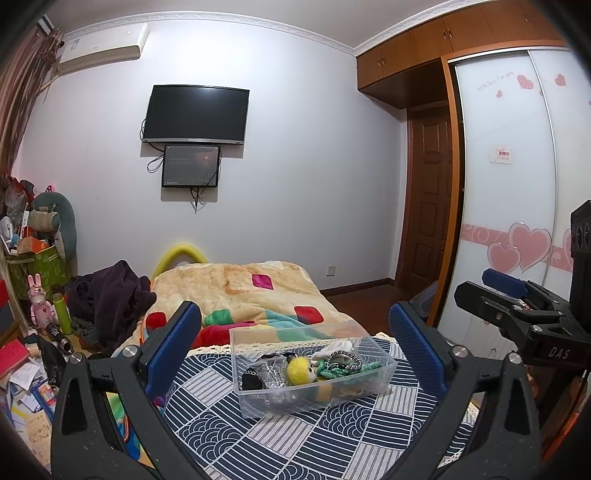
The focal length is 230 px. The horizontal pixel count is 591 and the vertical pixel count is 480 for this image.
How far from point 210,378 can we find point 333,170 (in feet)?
6.010

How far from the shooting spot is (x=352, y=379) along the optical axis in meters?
0.281

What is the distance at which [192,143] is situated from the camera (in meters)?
1.321

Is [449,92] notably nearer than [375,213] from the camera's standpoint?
Yes

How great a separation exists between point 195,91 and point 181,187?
0.696 m

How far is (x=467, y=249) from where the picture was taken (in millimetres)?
1095

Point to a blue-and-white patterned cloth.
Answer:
(295,439)

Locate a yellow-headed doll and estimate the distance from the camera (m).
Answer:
(300, 370), 0.287 m

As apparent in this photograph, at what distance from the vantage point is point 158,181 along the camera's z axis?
1.318m

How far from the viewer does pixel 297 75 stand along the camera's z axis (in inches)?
61.43

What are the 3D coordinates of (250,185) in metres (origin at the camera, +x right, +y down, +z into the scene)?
(-0.334, -0.395, 1.612)

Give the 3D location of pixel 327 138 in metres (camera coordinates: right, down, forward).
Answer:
(0.262, -0.859, 1.795)

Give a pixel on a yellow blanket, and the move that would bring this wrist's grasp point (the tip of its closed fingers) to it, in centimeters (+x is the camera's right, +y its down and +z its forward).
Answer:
(236, 288), offset (-22.3, 15.0, 68.6)

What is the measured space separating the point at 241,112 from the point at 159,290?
1286 millimetres

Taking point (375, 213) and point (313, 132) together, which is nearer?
point (313, 132)

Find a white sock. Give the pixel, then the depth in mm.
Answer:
(338, 347), 359 mm

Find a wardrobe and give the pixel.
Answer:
(510, 184)

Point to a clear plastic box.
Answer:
[384,359]

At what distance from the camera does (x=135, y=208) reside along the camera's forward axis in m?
1.278

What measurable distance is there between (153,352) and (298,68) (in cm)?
211.2

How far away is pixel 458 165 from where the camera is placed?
106.1cm

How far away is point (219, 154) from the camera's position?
1403 millimetres

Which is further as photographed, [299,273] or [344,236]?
[344,236]
